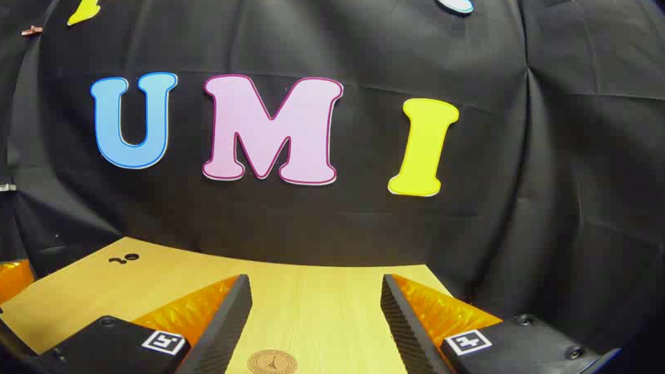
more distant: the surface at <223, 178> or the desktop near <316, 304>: surface at <223, 178>
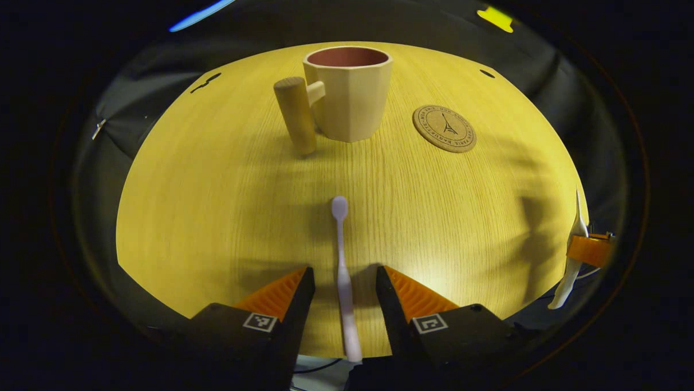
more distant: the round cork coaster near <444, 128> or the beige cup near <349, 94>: round cork coaster
